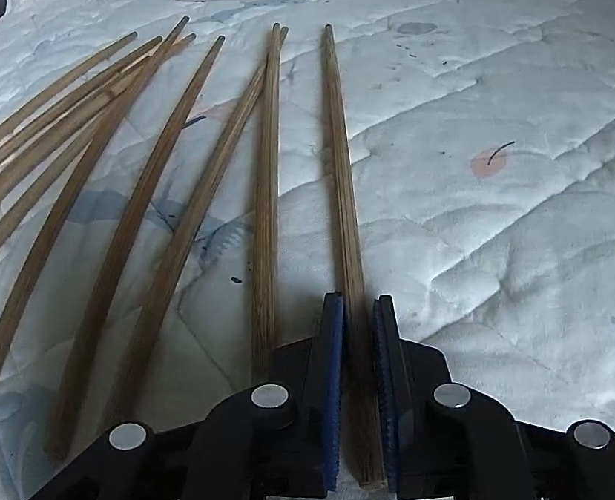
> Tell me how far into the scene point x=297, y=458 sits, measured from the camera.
7.3 centimetres.
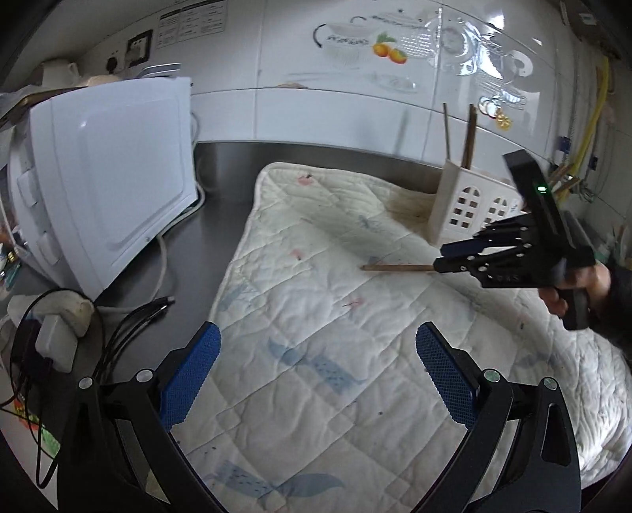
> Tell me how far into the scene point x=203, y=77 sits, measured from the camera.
34.9 centimetres.
